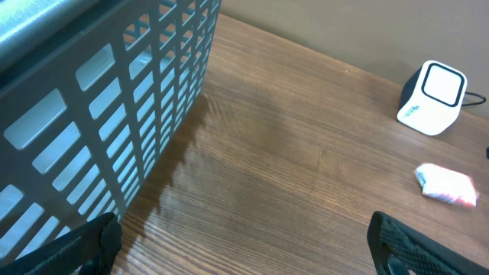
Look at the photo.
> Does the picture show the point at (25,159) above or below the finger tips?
In the picture, the point at (25,159) is above the finger tips.
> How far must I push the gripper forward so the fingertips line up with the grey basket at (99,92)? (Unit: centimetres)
About 5.5 centimetres along the axis.
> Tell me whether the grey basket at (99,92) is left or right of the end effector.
Left, I think.
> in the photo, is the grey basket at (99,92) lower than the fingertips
No.
